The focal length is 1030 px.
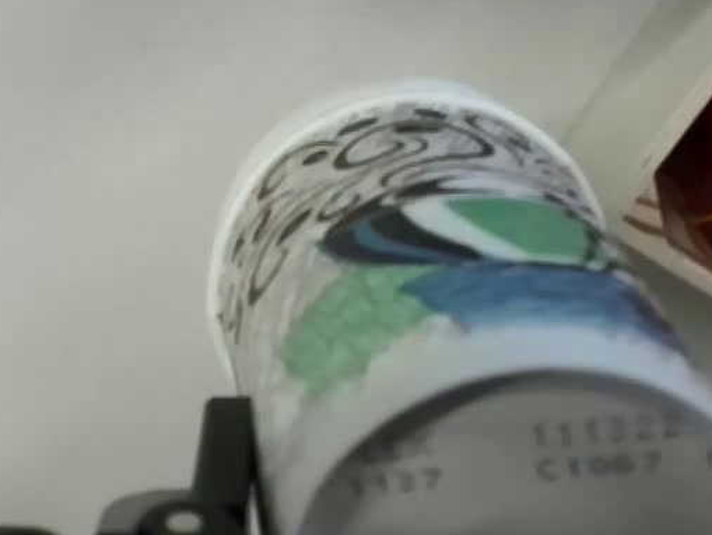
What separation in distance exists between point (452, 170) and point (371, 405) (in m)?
0.06

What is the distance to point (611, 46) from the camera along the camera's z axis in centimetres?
31.0

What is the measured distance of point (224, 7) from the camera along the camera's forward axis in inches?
11.75

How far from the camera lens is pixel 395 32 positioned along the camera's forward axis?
0.30 m

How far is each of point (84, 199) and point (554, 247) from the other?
203mm

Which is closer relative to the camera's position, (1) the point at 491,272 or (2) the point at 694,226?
(1) the point at 491,272

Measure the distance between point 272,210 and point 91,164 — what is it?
0.14m

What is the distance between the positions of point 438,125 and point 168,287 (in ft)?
0.50

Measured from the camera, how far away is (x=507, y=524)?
0.399 ft

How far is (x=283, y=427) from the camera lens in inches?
5.07

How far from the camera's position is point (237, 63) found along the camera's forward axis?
303mm

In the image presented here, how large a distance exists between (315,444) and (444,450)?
0.049ft

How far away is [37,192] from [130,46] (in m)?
0.05

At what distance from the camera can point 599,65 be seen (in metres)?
0.31

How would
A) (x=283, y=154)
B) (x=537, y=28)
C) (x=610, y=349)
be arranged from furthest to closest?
(x=537, y=28) → (x=283, y=154) → (x=610, y=349)

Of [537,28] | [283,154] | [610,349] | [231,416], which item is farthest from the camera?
[537,28]

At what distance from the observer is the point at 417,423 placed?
116 mm

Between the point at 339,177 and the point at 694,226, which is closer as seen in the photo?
the point at 339,177

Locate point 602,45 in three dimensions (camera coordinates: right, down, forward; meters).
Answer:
(0.070, -0.063, 0.309)

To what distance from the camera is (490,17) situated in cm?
30.5

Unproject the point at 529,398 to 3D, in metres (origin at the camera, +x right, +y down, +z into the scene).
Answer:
(0.019, 0.015, 0.116)

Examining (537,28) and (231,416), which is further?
(537,28)

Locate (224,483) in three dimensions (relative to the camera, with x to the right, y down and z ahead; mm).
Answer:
(-17, 28, 130)
